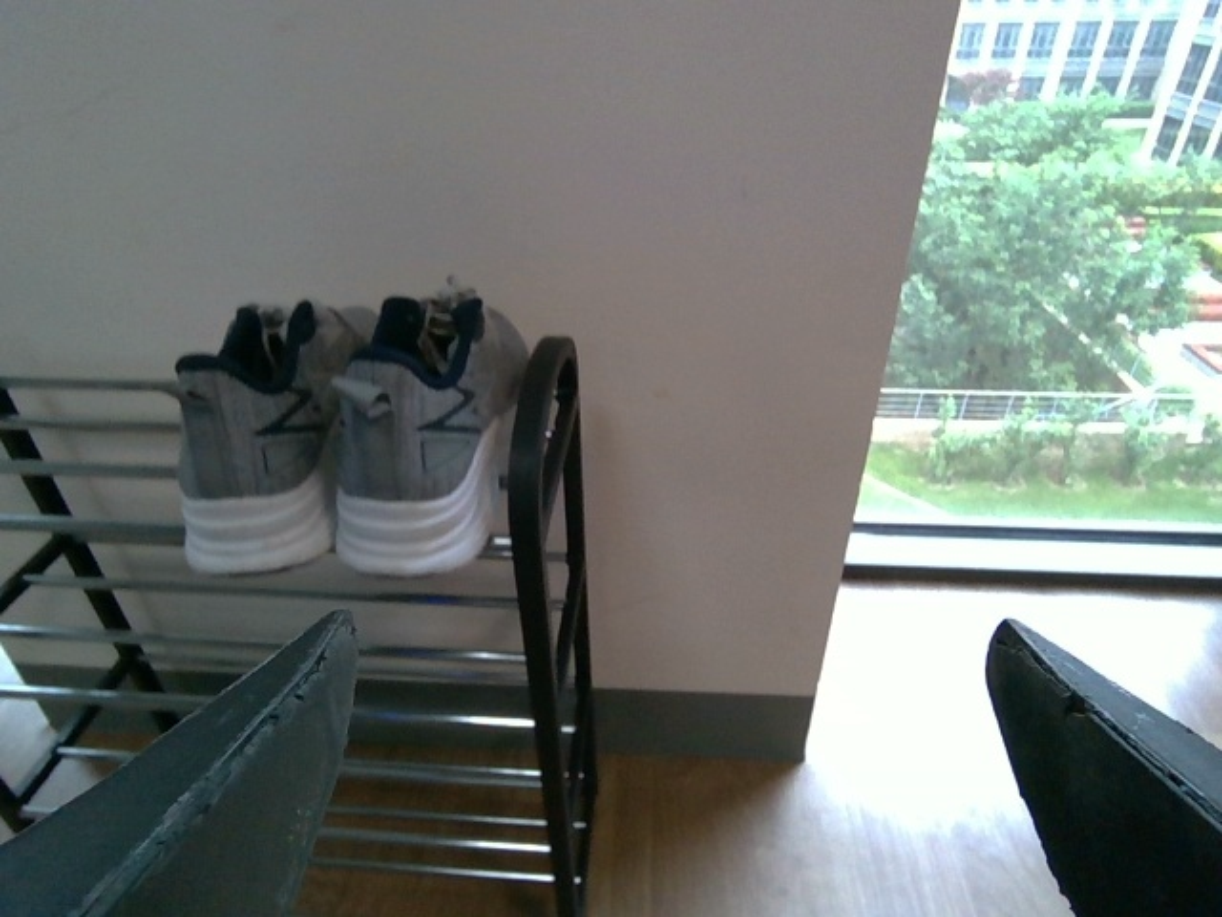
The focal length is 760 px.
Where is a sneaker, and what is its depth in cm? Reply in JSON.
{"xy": [260, 405], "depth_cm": 36.7}
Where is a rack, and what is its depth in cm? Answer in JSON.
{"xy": [104, 562], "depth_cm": 67.1}
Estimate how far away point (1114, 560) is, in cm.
109.0
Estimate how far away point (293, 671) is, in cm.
8.4
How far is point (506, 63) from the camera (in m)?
0.43
